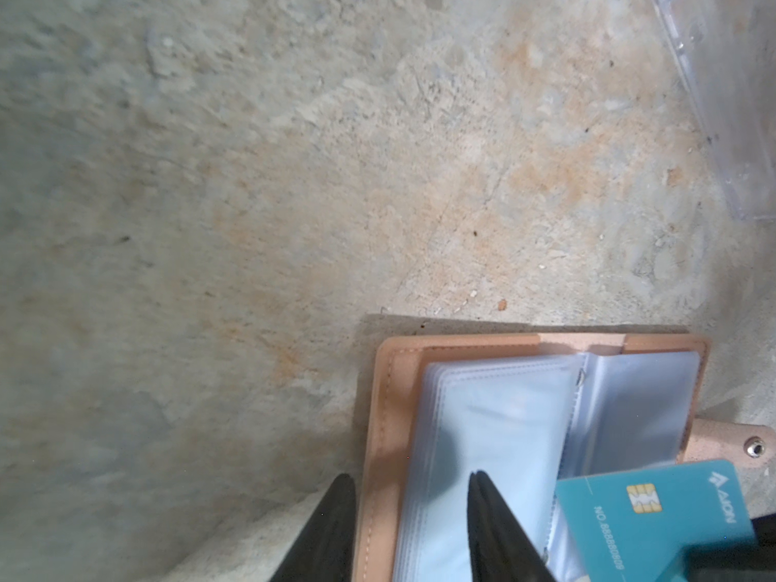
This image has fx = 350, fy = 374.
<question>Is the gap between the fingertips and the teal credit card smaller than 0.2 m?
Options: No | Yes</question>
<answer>Yes</answer>
